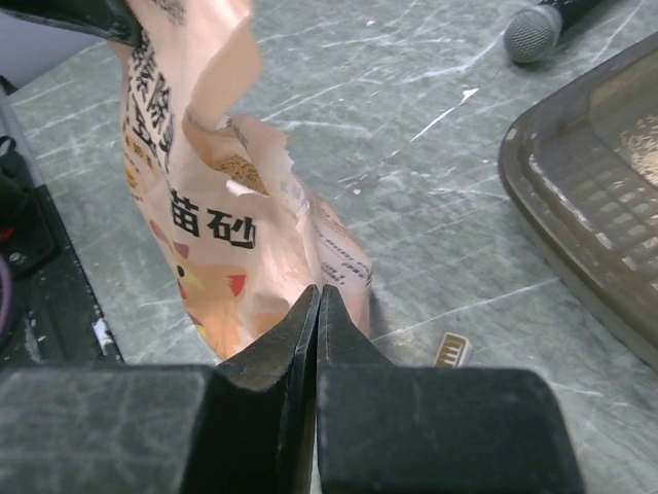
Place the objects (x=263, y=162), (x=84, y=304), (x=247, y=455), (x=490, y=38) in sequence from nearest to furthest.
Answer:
(x=247, y=455), (x=263, y=162), (x=84, y=304), (x=490, y=38)

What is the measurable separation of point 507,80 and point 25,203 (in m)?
0.542

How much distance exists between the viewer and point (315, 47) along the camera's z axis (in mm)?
502

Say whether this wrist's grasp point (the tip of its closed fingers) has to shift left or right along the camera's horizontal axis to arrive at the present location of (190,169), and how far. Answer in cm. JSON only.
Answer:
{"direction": "left", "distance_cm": 5.7}

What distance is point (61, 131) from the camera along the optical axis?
0.525m

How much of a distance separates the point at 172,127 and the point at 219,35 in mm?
47

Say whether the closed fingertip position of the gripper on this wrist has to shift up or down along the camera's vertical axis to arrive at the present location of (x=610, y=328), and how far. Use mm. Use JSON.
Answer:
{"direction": "down", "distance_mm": 39}

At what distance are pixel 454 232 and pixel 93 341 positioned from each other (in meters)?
0.337

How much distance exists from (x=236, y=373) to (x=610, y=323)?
27.6 centimetres

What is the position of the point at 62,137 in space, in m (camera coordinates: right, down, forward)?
(-0.357, -0.139, 0.519)

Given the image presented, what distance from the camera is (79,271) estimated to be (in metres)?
0.404

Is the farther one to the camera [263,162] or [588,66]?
[588,66]

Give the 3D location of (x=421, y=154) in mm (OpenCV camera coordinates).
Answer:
(81, -87, 390)

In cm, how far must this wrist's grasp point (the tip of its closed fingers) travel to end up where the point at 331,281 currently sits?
1.8

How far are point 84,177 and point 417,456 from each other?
54.4 centimetres

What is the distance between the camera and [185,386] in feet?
0.108

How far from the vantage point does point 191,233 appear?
19.6cm

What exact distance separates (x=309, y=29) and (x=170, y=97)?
41.1 cm

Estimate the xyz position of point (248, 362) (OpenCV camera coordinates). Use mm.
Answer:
(-17, 23, 80)

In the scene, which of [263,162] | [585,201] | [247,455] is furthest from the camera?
[585,201]

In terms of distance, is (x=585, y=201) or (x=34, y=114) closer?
(x=585, y=201)

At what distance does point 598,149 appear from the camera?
271 millimetres

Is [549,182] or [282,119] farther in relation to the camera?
[282,119]

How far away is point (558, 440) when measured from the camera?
0.030 m

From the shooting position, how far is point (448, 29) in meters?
0.470

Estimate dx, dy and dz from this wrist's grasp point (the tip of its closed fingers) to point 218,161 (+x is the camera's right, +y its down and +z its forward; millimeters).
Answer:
(-45, -54, 21)

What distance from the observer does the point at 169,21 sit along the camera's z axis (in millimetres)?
172
